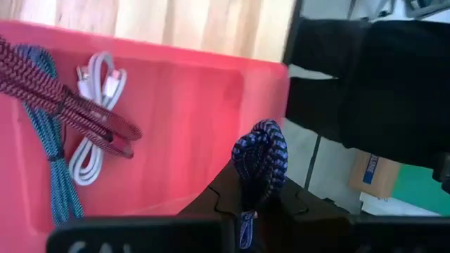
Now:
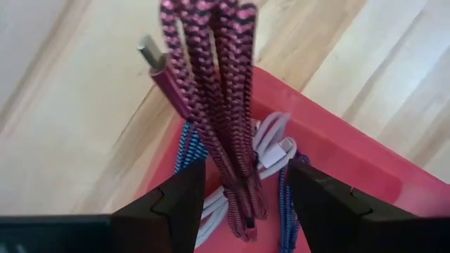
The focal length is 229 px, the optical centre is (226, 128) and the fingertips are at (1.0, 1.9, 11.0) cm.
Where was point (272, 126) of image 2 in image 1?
[95, 66]
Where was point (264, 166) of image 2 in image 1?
[107, 97]
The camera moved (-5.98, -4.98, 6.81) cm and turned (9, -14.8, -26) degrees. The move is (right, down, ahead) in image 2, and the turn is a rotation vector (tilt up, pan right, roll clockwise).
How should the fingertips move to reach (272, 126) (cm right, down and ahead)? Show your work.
Match in image 1: (95, 66)
Lens distortion: small
Corrected for the turn = (95, 66) rotated by (-9, 14.8, 26) degrees = (193, 74)
Disparity in x = 193 − 272 = -79 px
Pixels from centre = 193 − 226 = -33 px
Depth = (focal length × move right − pixels from centre × move ahead) ÷ disparity = (229 × (-5.98) − (-33) × 6.81) ÷ (-79) = (-1369.42 − (-224.73)) ÷ (-79) = -1144.69 ÷ (-79) = 14.5 cm
Right of the camera = (x − centre x) × depth ÷ focal length = (272 − 226) × 14.5 ÷ 229 = 2.9 cm
Down from the camera = (y − centre y) × depth ÷ focal length = (126 − 128) × 14.5 ÷ 229 = -0.1 cm
Offset = (right, down, depth) − fingertips = (2.9, -0.1, 14.5) − (1.0, 1.9, 11.0) = (1.9, -2.0, 3.5) cm
Between the fingers? no
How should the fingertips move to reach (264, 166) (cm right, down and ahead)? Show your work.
Match in image 1: (107, 97)
Lens distortion: small
Corrected for the turn = (107, 97) rotated by (-9, 14.8, 26) degrees = (189, 102)
Disparity in x = 189 − 264 = -75 px
Pixels from centre = 189 − 226 = -37 px
Depth = (focal length × move right − pixels from centre × move ahead) ÷ disparity = (229 × (-5.98) − (-37) × 6.81) ÷ (-75) = (-1369.42 − (-251.97)) ÷ (-75) = -1117.45 ÷ (-75) = 14.9 cm
Right of the camera = (x − centre x) × depth ÷ focal length = (264 − 226) × 14.9 ÷ 229 = 2.5 cm
Down from the camera = (y − centre y) × depth ÷ focal length = (166 − 128) × 14.9 ÷ 229 = 2.5 cm
Offset = (right, down, depth) − fingertips = (2.5, 2.5, 14.9) − (1.0, 1.9, 11.0) = (1.5, 0.6, 3.9) cm
Between the fingers? no
